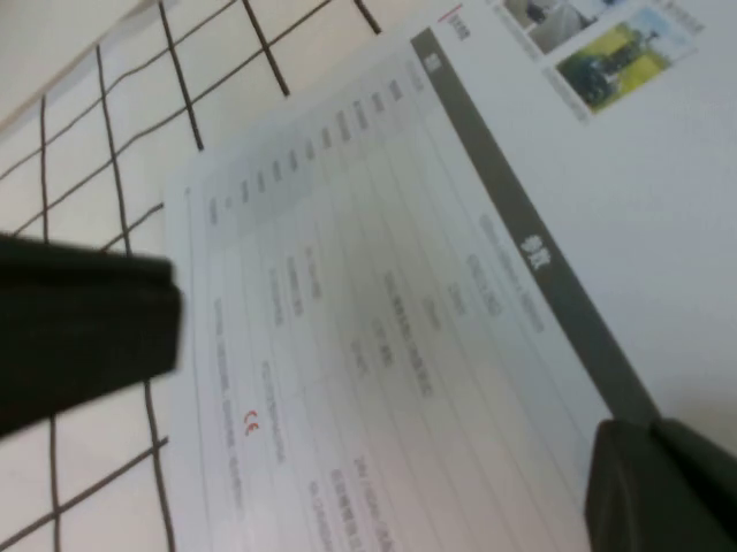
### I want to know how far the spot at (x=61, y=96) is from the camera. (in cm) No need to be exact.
37 centimetres

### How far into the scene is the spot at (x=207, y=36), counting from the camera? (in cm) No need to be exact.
32 centimetres

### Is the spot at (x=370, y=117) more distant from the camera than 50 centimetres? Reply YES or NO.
NO

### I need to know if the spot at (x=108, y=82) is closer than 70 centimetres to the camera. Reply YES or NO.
YES

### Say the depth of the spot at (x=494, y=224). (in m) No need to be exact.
0.18 metres

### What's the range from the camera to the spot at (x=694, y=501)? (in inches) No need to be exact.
4 inches

